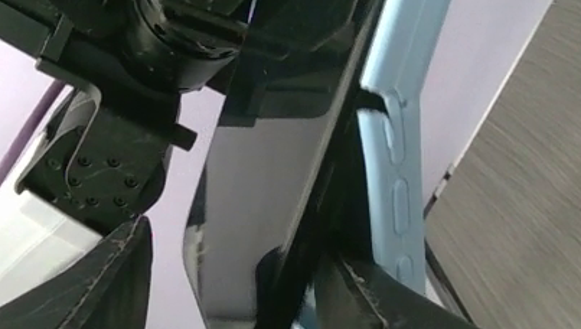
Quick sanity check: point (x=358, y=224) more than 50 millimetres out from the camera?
Yes
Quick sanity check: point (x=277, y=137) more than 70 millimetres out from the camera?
Yes
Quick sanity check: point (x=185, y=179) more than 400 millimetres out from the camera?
Yes
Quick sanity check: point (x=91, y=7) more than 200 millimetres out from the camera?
Yes
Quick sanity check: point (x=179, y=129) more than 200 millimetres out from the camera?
Yes
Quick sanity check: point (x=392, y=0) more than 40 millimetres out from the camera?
Yes
